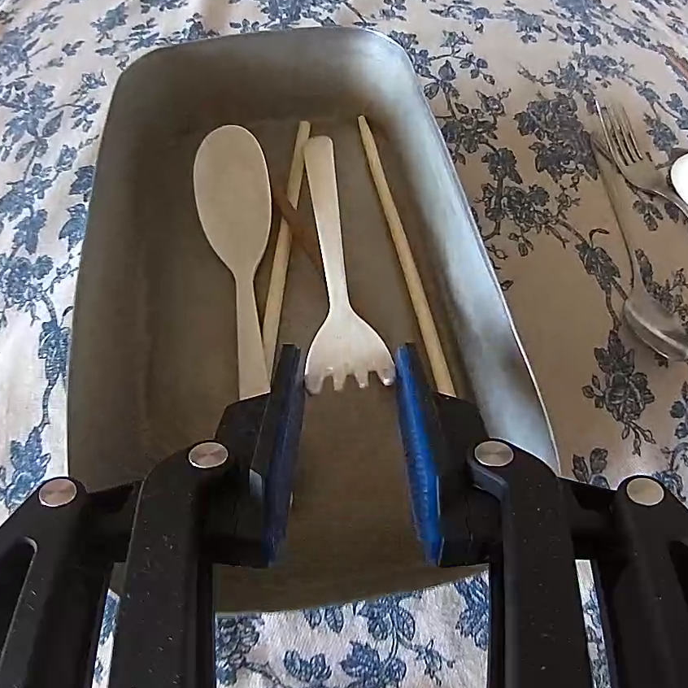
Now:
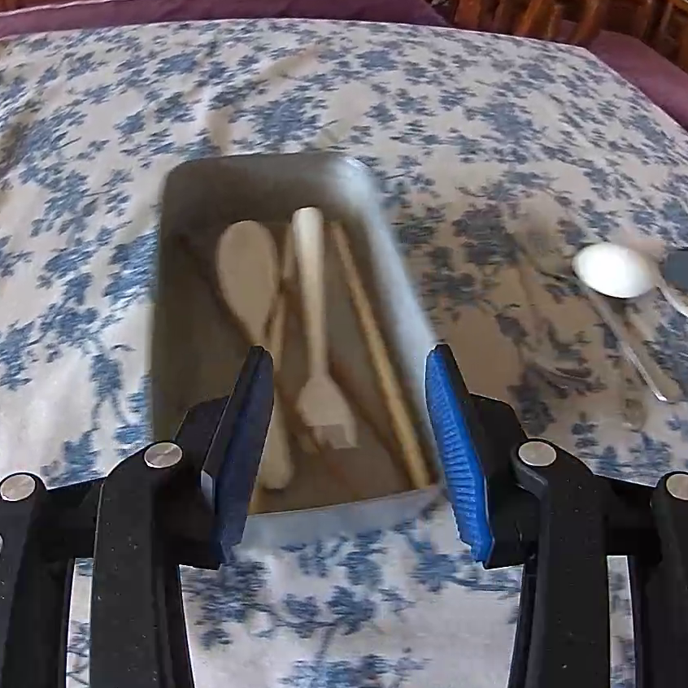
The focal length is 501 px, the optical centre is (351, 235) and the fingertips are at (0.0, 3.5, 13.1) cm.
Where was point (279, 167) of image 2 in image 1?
[286, 47]
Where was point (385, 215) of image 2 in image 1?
[428, 106]
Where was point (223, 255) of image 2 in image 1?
[202, 174]
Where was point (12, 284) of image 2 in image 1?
out of view
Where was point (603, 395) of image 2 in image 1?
out of view
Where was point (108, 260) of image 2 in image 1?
[68, 189]
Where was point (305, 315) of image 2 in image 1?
[318, 244]
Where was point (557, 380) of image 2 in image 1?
[653, 341]
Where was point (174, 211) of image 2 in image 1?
[127, 114]
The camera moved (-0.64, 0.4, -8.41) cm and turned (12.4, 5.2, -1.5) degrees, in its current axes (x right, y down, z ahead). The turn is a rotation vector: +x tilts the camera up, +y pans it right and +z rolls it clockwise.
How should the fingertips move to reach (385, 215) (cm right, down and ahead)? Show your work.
Same point in image 1: (428, 106)
Lens distortion: small
With the camera's turn undone = (428, 106) rotated by (-12.4, -5.2, 1.5) degrees = (382, 219)
Shift in y = 219 - 215 = 4 px, too small to triangulate
Depth ~ 27.2 cm
Right of the camera = (x - centre x) * depth / focal length = (385 - 351) * 27.2 / 501 = 1.8 cm
Down from the camera = (y - centre y) * depth / focal length = (215 - 235) * 27.2 / 501 = -1.1 cm
Offset = (right, down, depth) - fingertips = (1.8, -1.1, 27.2) - (0.0, 3.5, 13.1) = (1.8, -4.6, 14.1) cm
Would the fingertips close on that exact spot? no
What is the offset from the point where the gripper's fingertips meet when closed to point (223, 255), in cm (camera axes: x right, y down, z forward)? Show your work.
Same point in image 1: (202, 174)
Lens distortion: small
With the camera's turn undone = (202, 174) rotated by (-12.4, -5.2, 1.5) degrees = (152, 278)
Shift in x = 152 - 223 = -71 px
Pixels from centre = 152 - 351 = -199 px
Depth = (focal length * move right - pixels from centre * move ahead) / shift = (501 * (-0.64) - (-199) * (-8.41)) / (-71) = (-320.64 - 1673.59) / (-71) = -1994.23 / (-71) = 28.1 cm
Right of the camera ~ -7.3 cm
Down from the camera ~ 1.2 cm
Offset = (right, down, depth) - fingertips = (-7.3, 1.2, 28.1) - (0.0, 3.5, 13.1) = (-7.3, -2.3, 15.0) cm
Would the fingertips close on that exact spot? no
